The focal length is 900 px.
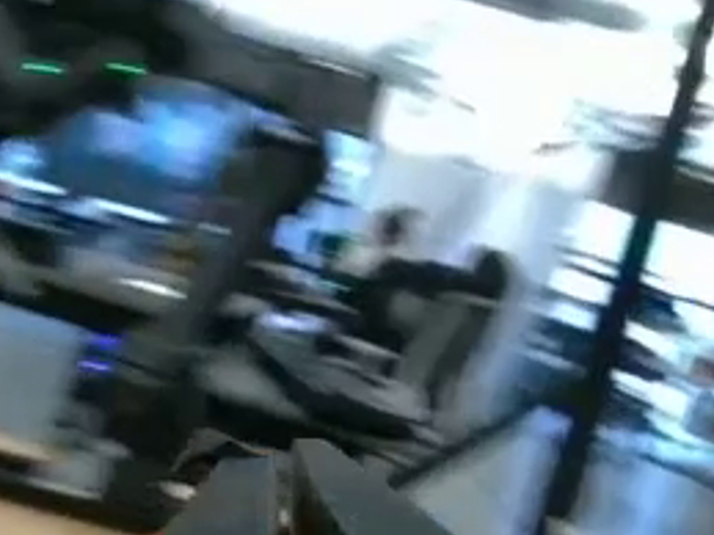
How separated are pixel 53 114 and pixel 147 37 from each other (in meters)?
0.089

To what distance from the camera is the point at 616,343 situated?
80.2 centimetres

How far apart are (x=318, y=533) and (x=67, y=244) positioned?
125.3 centimetres

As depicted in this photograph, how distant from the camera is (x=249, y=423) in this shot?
1.128 m

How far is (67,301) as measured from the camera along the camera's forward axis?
45.61 inches

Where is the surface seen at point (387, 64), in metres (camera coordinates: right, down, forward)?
(0.121, -0.959, 4.400)

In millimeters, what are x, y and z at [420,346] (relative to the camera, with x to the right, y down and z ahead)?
(212, 287, 3301)

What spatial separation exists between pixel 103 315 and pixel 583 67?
3.857 metres

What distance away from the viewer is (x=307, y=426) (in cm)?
113.7

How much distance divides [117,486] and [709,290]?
4359mm

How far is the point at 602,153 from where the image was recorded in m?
4.664

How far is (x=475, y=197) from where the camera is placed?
4695 mm

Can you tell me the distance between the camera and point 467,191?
4.672 meters

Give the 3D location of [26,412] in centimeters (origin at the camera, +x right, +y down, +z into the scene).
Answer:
(-133.6, 58.5, 342.4)

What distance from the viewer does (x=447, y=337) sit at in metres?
3.330

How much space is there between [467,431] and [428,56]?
382.9cm

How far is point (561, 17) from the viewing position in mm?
4530
